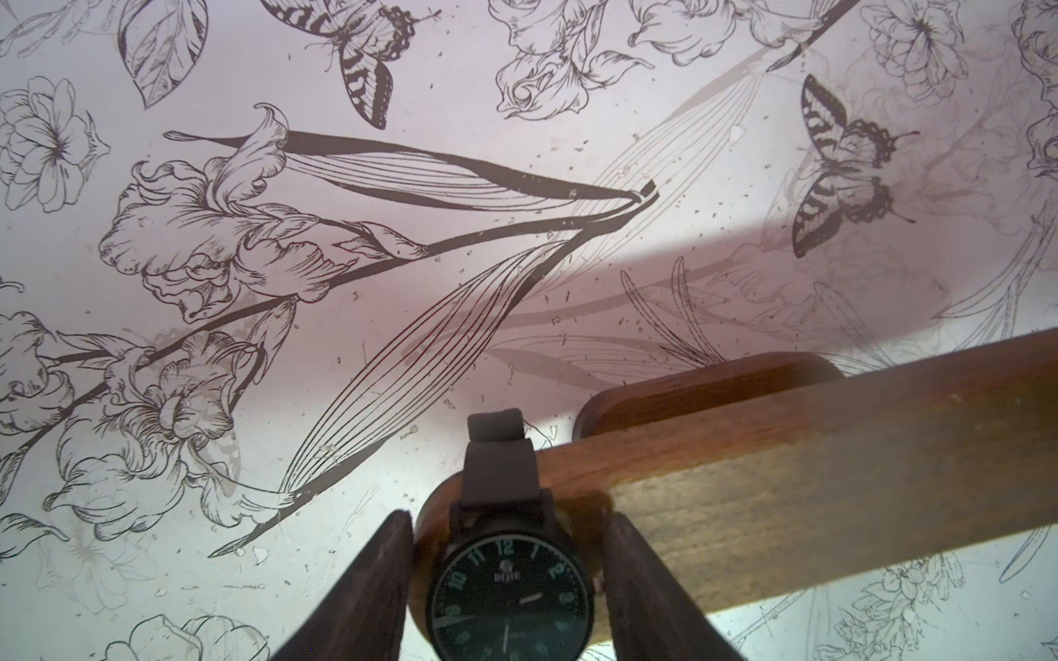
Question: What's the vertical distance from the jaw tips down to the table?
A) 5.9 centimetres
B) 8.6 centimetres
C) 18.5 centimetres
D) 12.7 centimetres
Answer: B) 8.6 centimetres

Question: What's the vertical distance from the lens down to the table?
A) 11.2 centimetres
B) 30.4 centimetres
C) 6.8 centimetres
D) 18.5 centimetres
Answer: D) 18.5 centimetres

